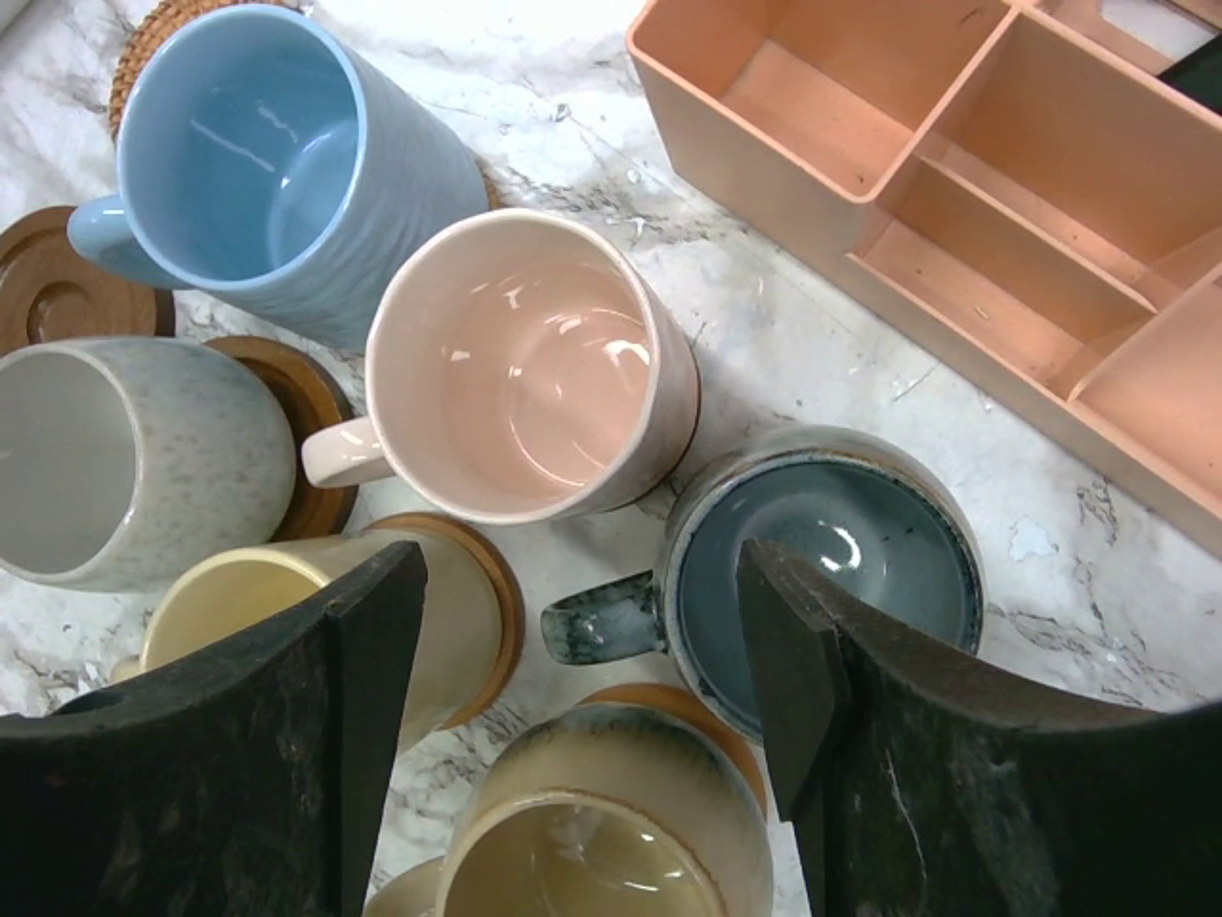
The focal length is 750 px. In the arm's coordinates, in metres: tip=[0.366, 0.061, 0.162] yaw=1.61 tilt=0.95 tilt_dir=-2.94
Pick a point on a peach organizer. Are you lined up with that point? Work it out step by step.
Peach organizer: at (982, 163)
Going straight down, the gripper lands at: (673, 527)
Error right in the picture ≈ 0.112 m
Error up in the picture ≈ 0.127 m
Picture right, in the arm's axes = (cos(yaw), sin(yaw)) = (cos(1.61), sin(1.61)) = (-0.039, 0.999)
Picture up, in the arm's axes = (-sin(yaw), cos(yaw)) = (-0.999, -0.039)
Move = error right * picture right + error up * picture up = 0.112 * (-0.039, 0.999) + 0.127 * (-0.999, -0.039) = (-0.131, 0.107) m
Goal = tip + move = (0.366, 0.061) + (-0.131, 0.107) = (0.235, 0.168) m
Length of the move = sqrt((-0.131)^2 + 0.107^2) = 0.169 m
Lined up (within 0.02 m)? 0.169 >= 0.02, so no
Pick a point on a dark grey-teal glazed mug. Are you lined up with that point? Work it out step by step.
Dark grey-teal glazed mug: at (833, 495)
Going straight down, the gripper lands at: (673, 527)
Error right in the picture ≈ 0.060 m
Error up in the picture ≈ 0.012 m
Picture right, in the arm's axes = (cos(yaw), sin(yaw)) = (cos(1.61), sin(1.61)) = (-0.039, 0.999)
Picture up, in the arm's axes = (-sin(yaw), cos(yaw)) = (-0.999, -0.039)
Move = error right * picture right + error up * picture up = 0.060 * (-0.039, 0.999) + 0.012 * (-0.999, -0.039) = (-0.014, 0.059) m
Goal = tip + move = (0.366, 0.061) + (-0.014, 0.059) = (0.352, 0.120) m
Length of the move = sqrt((-0.014)^2 + 0.059^2) = 0.061 m
Lined up (within 0.02 m)? 0.061 >= 0.02, so no
